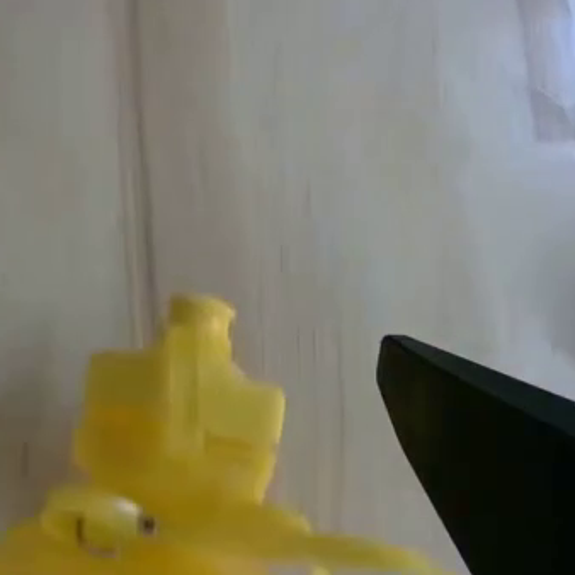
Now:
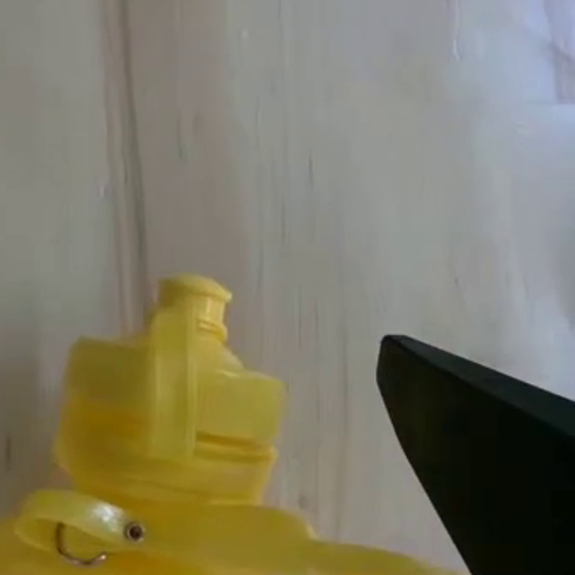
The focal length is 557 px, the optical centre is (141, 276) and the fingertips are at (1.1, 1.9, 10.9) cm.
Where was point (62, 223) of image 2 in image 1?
[77, 247]
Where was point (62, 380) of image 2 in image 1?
[78, 389]
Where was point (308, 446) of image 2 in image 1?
[306, 451]
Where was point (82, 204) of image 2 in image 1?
[96, 230]
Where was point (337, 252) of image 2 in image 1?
[332, 274]
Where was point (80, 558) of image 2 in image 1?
[100, 550]
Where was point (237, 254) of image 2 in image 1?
[241, 276]
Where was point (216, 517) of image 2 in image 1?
[224, 512]
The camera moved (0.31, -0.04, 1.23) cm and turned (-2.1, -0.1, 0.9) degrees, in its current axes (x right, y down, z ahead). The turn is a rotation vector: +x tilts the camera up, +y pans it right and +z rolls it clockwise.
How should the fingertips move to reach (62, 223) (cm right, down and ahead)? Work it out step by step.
Match in image 1: (77, 247)
Lens distortion: small
Corrected for the turn = (77, 247) rotated by (2.1, 0.1, -0.9) degrees = (77, 227)
Disparity in x = 77 - 62 = 15 px
Pixels from centre = 77 - 141 = -64 px
Depth = (focal length * move right - pixels from centre * move ahead) / disparity = (557 * 0.31 - (-64) * 1.23) / 15 = (172.67 - (-78.72)) / 15 = 251.39 / 15 = 16.8 cm
Right of the camera = (x - centre x) * depth / focal length = (62 - 141) * 16.8 / 557 = -2.4 cm
Down from the camera = (y - centre y) * depth / focal length = (223 - 276) * 16.8 / 557 = -1.6 cm
From the fingertips = (right, down, depth) - fingertips = (-2.4, -1.6, 16.8) - (1.1, 1.9, 10.9) = (-3.5, -3.5, 5.9) cm
Between the fingers? no
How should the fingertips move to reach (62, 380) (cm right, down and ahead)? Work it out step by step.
Match in image 1: (78, 389)
Lens distortion: small, but the point shifts too little to triangulate reliably
Depth by eye: about 15.5 cm
Right of the camera = (x - centre x) * depth / focal length = (62 - 141) * 15.5 / 557 = -2.2 cm
Down from the camera = (y - centre y) * depth / focal length = (380 - 276) * 15.5 / 557 = 2.9 cm
From the fingertips = (right, down, depth) - fingertips = (-2.2, 2.9, 15.5) - (1.1, 1.9, 10.9) = (-3.3, 1.0, 4.6) cm
Between the fingers? no
